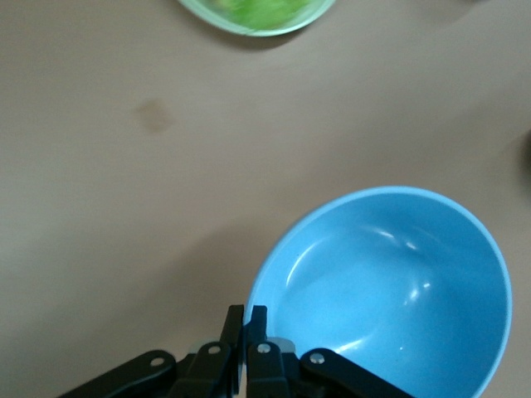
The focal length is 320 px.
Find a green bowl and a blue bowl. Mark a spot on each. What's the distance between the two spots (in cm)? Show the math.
Green bowl: pixel (221, 21), depth ≈ 29.8 cm
Blue bowl: pixel (390, 278), depth ≈ 17.5 cm
Gap across the image ≈ 23.7 cm
Depth gap = 29.8 - 17.5 = 12.3 cm
Straight-line distance = √(gap across the image² + depth gap²) = √(23.7² + 12.3²) = 26.7 cm
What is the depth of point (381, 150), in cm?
38.7
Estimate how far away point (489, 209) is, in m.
0.443
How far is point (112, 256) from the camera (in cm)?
32.4
